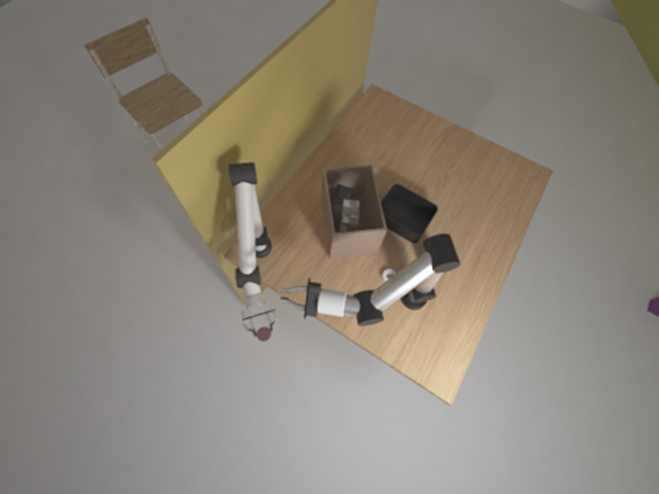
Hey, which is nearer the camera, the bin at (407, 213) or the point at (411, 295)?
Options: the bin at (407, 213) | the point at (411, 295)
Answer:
the point at (411, 295)
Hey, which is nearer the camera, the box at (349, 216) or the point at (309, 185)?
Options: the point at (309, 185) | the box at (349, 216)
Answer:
the box at (349, 216)
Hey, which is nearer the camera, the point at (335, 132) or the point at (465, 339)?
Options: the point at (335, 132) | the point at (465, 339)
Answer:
the point at (465, 339)
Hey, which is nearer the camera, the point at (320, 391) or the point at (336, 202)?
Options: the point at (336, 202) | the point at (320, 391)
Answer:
the point at (336, 202)
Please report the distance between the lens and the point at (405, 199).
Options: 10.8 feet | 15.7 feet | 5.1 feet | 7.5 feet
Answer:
5.1 feet
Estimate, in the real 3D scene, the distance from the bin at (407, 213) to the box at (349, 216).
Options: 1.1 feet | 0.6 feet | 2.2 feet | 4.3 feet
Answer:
1.1 feet
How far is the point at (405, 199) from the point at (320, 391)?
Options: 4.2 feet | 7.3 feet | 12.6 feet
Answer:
4.2 feet
